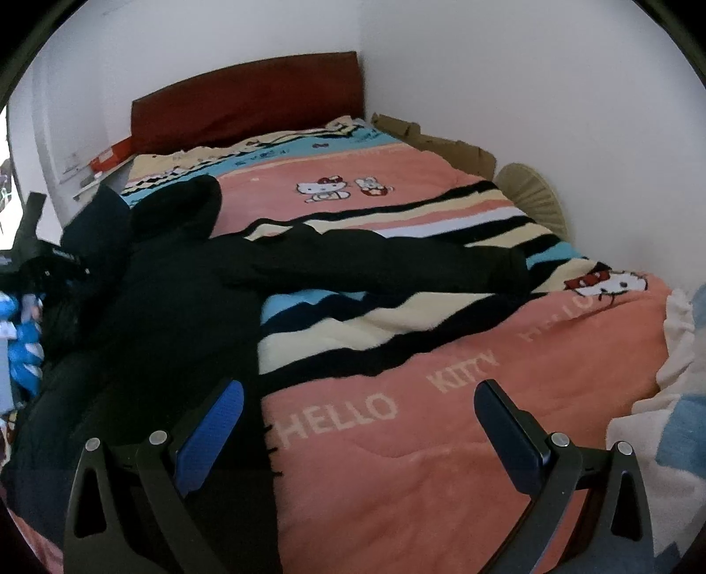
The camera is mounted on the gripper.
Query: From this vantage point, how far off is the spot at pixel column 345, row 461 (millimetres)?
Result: The camera is 182 millimetres from the spot at pixel column 345, row 461.
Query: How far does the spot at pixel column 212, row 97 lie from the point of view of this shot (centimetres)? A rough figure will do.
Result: I'd say 109 centimetres.
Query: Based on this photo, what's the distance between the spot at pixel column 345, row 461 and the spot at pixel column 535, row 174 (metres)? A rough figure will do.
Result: It comes to 0.69 metres.
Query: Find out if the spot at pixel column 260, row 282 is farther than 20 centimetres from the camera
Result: yes
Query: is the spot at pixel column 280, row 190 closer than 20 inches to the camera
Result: no
